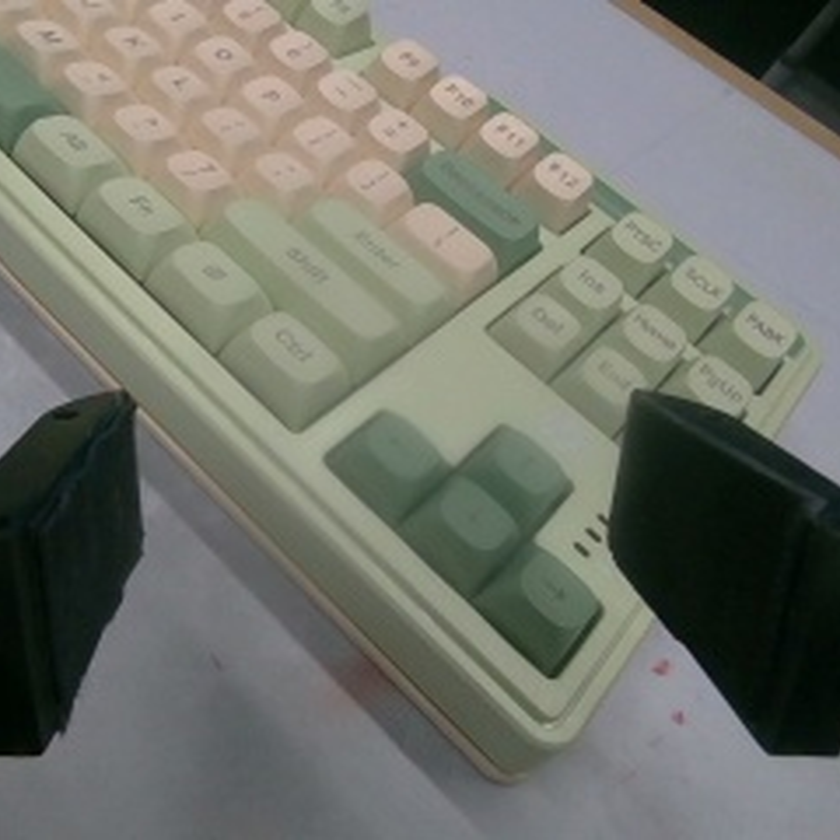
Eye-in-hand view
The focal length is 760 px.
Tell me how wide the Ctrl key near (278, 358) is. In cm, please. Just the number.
2.2
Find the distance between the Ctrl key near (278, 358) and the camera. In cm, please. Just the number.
15.0
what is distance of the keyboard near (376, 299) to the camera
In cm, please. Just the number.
17.0
